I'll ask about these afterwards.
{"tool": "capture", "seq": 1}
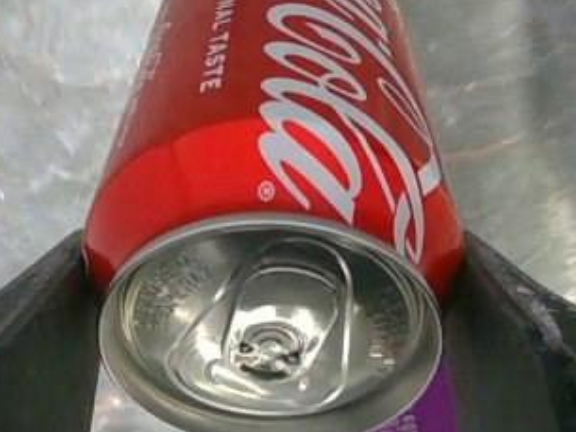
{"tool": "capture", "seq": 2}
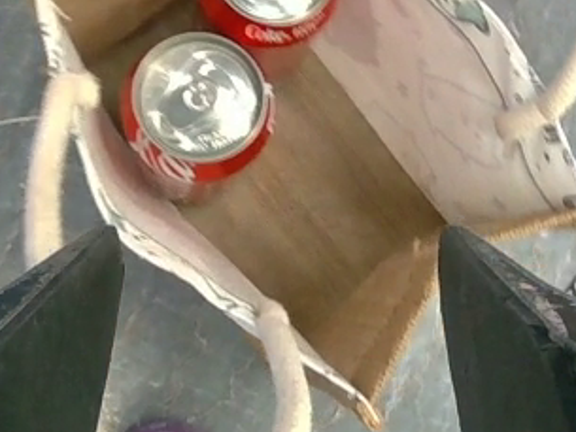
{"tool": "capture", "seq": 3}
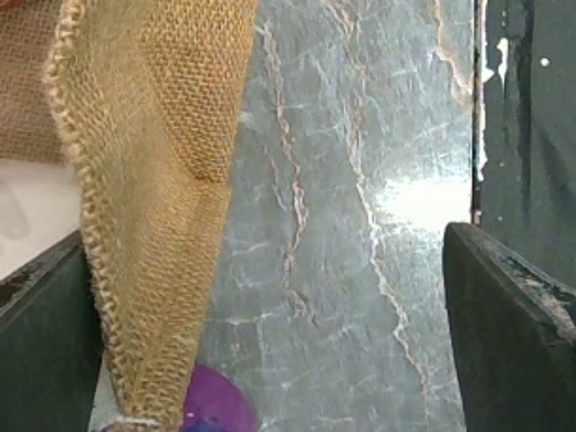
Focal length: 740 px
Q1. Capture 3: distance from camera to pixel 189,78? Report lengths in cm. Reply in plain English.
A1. Pixel 189,78 has a depth from the camera of 19.9 centimetres.

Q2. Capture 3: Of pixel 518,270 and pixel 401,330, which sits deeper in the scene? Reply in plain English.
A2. Between pixel 518,270 and pixel 401,330, the more distant from the lens is pixel 401,330.

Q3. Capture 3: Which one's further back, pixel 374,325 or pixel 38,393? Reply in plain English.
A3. When pixel 374,325 and pixel 38,393 are compared by camera distance, the farther is pixel 374,325.

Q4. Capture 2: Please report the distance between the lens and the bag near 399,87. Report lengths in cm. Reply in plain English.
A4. Looking through the camera, the bag near 399,87 is about 37.6 centimetres away.

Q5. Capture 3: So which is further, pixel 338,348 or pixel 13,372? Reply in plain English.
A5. Between pixel 338,348 and pixel 13,372, the object deeper in the scene is pixel 338,348.

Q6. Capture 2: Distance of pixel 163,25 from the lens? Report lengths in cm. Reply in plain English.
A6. The distance between the lens and pixel 163,25 is 38.7 centimetres.

